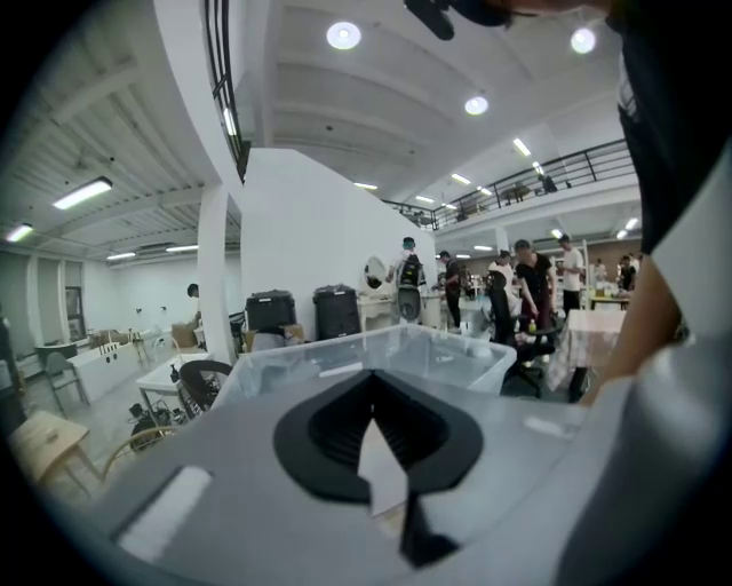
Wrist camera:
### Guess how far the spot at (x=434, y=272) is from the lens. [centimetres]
Approximately 395.0 centimetres

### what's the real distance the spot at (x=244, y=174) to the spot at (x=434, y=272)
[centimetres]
Approximately 435.0 centimetres

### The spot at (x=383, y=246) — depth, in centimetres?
Approximately 335.0 centimetres

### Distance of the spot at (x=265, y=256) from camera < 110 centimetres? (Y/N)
N

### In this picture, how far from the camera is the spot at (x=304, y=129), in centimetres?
Approximately 411.6 centimetres

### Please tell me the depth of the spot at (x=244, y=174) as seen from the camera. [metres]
Approximately 2.268 metres

